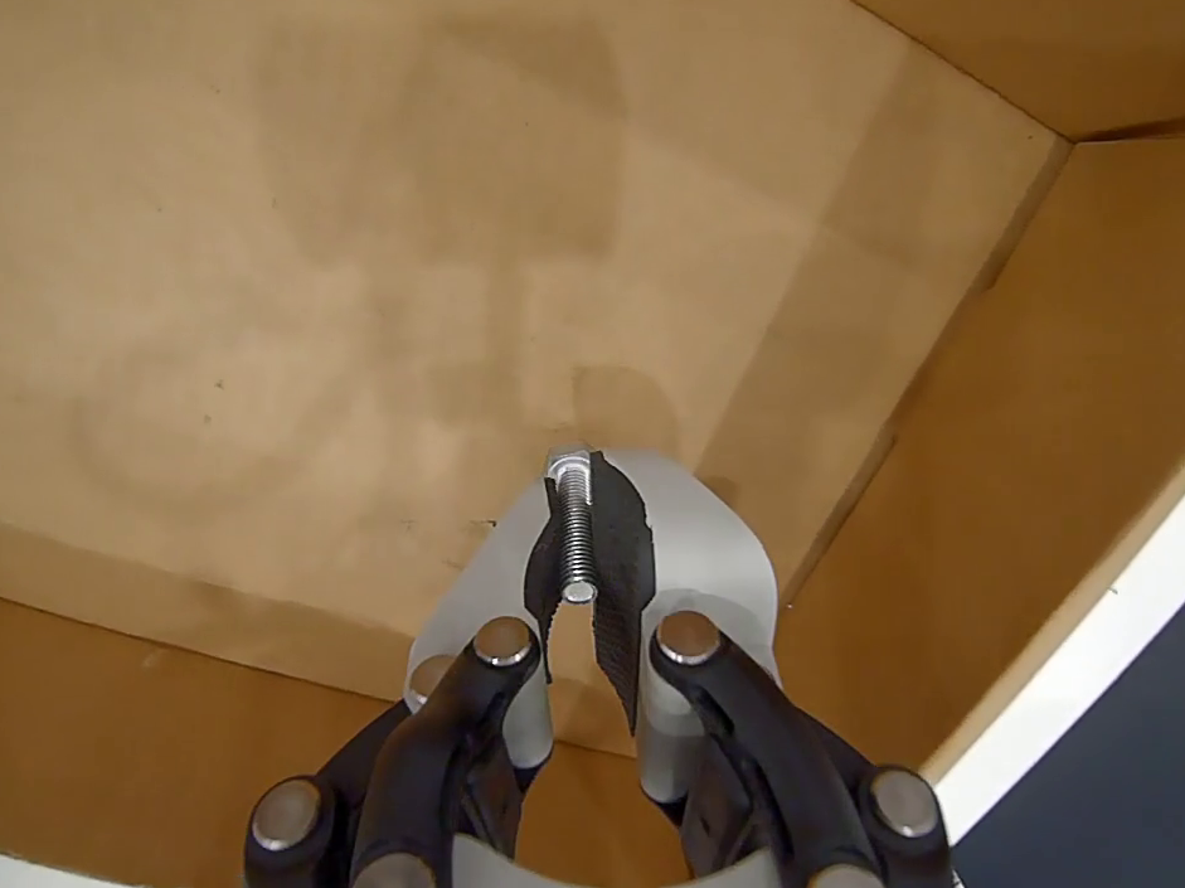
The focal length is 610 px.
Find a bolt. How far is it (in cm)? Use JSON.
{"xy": [566, 466], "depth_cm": 12.8}
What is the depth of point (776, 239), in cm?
12.9
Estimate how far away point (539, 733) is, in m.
0.091
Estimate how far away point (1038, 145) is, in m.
0.123
